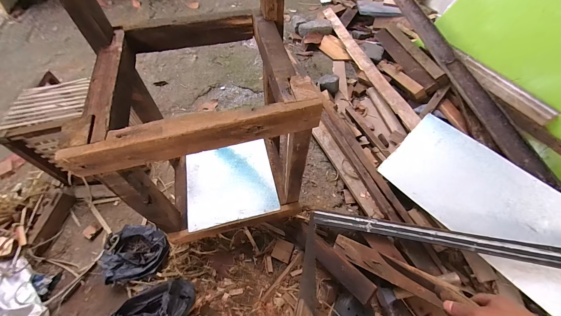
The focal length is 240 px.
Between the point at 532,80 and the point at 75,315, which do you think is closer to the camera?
the point at 75,315

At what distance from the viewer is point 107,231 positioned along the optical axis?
0.854 m

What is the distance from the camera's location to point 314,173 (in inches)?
37.51

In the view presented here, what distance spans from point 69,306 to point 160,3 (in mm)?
1893

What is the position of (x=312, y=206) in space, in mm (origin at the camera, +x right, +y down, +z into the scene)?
(117, 175, 881)

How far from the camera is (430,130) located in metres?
0.842

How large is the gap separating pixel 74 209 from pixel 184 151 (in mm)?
801

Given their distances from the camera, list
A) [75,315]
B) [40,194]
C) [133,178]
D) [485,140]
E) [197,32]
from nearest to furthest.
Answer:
[133,178]
[197,32]
[75,315]
[485,140]
[40,194]

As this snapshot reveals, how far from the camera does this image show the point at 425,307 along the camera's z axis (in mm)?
659

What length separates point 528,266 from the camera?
0.655m

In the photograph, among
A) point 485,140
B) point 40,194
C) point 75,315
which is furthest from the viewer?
point 40,194

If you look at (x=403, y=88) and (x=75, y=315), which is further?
(x=403, y=88)

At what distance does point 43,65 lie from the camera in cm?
148.0

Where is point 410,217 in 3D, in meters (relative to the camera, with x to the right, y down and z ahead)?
(0.431, 0.197, 0.803)

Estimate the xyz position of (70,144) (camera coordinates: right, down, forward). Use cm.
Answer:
(-31.9, -2.1, 36.8)

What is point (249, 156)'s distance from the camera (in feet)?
2.852

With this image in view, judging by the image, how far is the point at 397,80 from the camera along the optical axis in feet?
3.477

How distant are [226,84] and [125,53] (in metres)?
0.791

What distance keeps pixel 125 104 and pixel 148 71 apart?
1.036 m

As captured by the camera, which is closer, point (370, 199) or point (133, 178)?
point (133, 178)

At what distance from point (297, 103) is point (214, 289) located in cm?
66.1

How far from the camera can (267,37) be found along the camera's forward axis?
0.497m

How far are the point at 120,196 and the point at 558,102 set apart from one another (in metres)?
1.314
